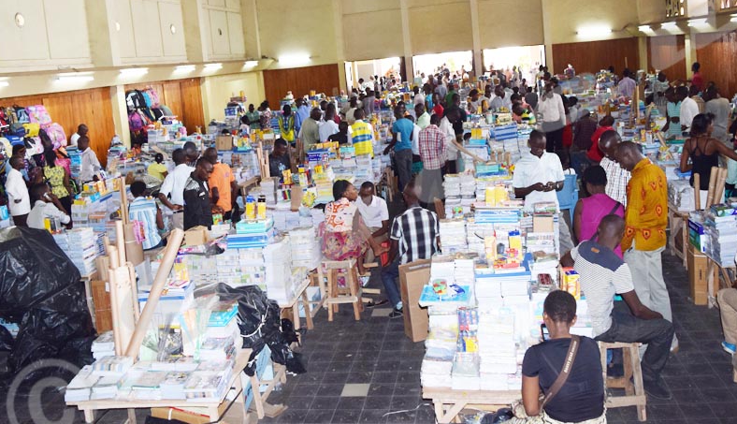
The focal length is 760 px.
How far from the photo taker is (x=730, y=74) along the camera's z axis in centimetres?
1882

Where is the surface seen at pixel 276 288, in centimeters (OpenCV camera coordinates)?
(-92, 76, 758)

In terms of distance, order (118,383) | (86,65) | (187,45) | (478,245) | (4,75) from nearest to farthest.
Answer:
(118,383) < (478,245) < (4,75) < (86,65) < (187,45)

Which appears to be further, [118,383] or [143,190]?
[143,190]

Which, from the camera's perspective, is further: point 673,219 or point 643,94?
point 643,94

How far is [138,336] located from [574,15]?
2349cm

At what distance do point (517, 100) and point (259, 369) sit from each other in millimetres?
10651

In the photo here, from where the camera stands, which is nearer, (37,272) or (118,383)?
(118,383)

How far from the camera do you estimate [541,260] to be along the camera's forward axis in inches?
246

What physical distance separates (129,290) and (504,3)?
23321mm

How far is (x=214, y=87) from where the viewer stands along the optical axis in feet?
80.9

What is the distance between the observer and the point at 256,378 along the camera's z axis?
6.68 m

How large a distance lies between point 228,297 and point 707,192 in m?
5.66

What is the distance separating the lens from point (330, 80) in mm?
28187

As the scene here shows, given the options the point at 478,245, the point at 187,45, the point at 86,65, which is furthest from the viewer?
the point at 187,45

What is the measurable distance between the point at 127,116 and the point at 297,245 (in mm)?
12174

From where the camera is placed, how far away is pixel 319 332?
28.1 ft

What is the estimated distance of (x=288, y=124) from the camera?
62.4 feet

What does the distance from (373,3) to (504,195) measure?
71.0 ft

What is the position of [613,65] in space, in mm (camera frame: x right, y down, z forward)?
(8496, -5101, 26540)

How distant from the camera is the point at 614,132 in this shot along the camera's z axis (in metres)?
9.01

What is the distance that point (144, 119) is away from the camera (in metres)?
19.9

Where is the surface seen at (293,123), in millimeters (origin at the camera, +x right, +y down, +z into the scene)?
(-1863, -2199, 18888)
